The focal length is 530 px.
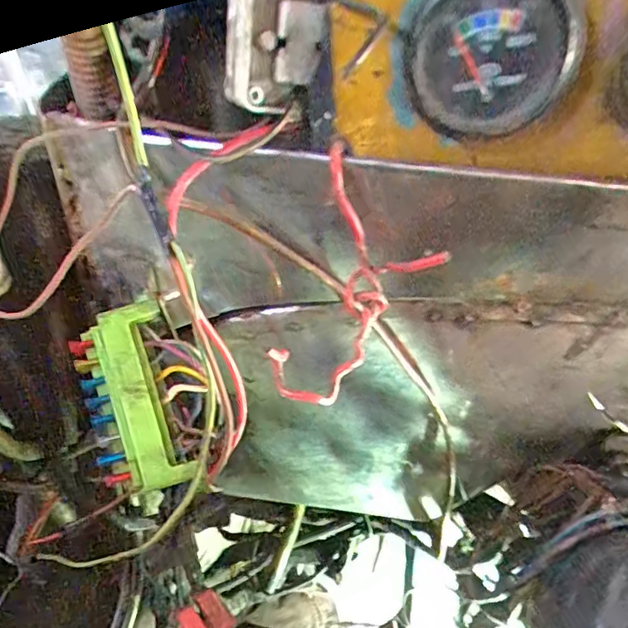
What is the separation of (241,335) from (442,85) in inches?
6.57

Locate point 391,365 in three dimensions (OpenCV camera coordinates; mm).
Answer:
(47, 32, 330)

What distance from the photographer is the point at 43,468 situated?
38.0 centimetres

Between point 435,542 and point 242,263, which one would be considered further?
point 435,542

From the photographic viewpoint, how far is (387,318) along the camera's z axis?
296 mm

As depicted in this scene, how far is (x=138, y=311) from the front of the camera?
0.836 ft

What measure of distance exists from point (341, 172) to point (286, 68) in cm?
4.3

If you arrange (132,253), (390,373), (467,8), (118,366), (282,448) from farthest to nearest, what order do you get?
(282,448) > (390,373) > (132,253) > (118,366) > (467,8)

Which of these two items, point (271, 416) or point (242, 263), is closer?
point (242, 263)

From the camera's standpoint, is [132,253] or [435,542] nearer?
[132,253]

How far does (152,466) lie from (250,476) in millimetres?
164

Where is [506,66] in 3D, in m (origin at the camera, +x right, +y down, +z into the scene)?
(0.068, -0.087, 0.202)

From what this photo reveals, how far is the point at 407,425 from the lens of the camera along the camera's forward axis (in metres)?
0.371

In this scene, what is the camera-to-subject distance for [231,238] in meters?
0.254

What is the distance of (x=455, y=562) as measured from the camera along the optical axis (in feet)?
1.420

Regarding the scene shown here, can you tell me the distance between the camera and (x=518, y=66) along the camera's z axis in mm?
200

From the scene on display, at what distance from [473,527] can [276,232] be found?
0.982 ft

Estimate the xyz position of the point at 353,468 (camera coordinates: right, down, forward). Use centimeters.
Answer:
(3.0, 11.6, 39.5)

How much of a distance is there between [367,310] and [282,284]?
0.056 meters

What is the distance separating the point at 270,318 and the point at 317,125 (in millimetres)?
112

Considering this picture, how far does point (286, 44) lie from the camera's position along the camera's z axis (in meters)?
0.209

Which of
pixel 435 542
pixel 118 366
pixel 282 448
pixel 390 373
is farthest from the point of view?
pixel 435 542

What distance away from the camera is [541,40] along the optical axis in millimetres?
191
